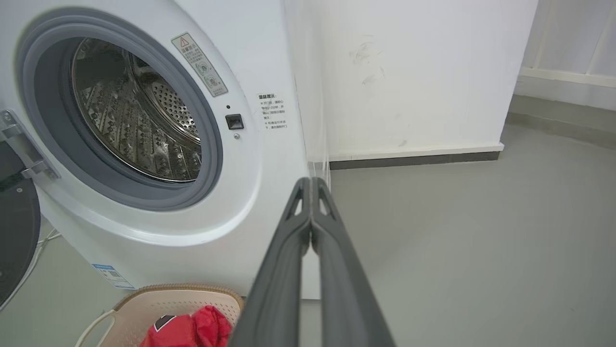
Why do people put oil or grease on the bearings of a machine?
Oil or grease cuts down friction and wear, so the moving parts run smoothly and last longer.

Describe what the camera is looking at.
A white front-loading washing machine stands on a grey floor beside a white wall, with its round door open. In front of it is a light brown basket holding something red made of cloth. The dark gripper fingers reach in from the bottom of the view.

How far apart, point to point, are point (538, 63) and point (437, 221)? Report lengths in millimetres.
approximately 1008 mm

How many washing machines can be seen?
There is one washing machine in view.

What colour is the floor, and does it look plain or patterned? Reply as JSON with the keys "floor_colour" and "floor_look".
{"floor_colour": "grey", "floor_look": "plain"}

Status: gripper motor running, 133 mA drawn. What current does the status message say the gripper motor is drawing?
The gripper motor is drawing 133 mA.

